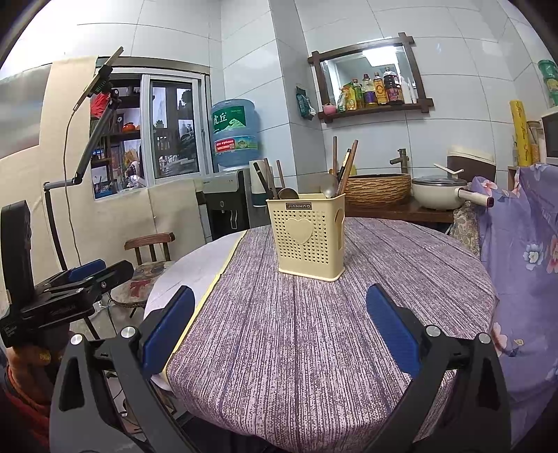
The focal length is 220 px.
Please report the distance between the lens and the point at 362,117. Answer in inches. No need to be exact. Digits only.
46
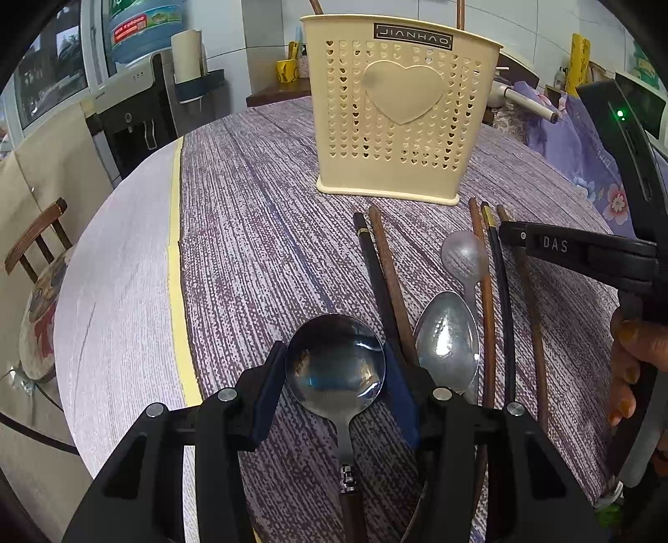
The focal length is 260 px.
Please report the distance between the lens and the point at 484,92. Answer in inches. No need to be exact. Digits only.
5
